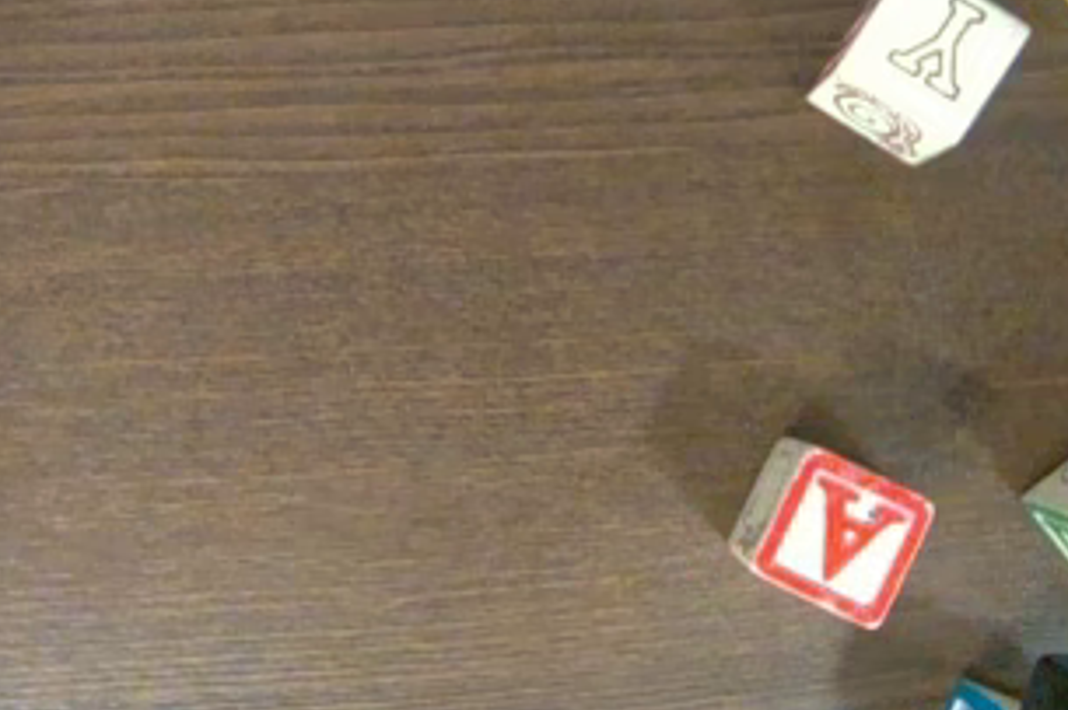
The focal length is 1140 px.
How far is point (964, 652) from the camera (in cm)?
26.6
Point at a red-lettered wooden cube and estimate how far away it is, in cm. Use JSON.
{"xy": [831, 526], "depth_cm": 24.0}
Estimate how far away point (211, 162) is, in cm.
28.3
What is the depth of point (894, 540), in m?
0.239
